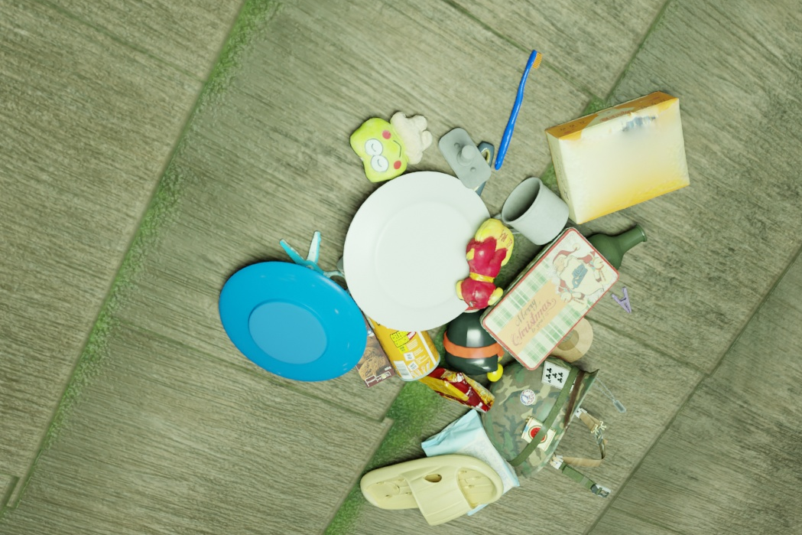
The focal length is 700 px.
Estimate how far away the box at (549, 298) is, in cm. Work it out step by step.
Edge pixels: (595, 247), (503, 347)
Actual span ≈ 20.6 cm
Span in the image = √((595 - 503)² + (347 - 247)²) = 136 px
Depth = focal length · actual span / span in the image = 700 · 20.6 / 136 = 106.0 cm
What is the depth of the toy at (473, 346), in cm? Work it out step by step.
Edge pixels: (478, 311), (478, 380)
Actual span ≈ 11.0 cm
Span in the image = 380 - 311 = 69 px
Depth = focal length · actual span / span in the image = 700 · 11.0 / 69 = 111.6 cm
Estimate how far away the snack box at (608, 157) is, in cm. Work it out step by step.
Edge pixels: (556, 178), (683, 135)
Actual span ≈ 20.4 cm
Span in the image = √((683 - 556)² + (178 - 135)²) = 134 px
Depth = focal length · actual span / span in the image = 700 · 20.4 / 134 = 106.6 cm
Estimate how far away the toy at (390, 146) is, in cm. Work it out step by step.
Edge pixels: (354, 152), (425, 117)
Actual span ≈ 11.3 cm
Span in the image = √((425 - 354)² + (152 - 117)²) = 79 px
Depth = focal length · actual span / span in the image = 700 · 11.3 / 79 = 100.1 cm
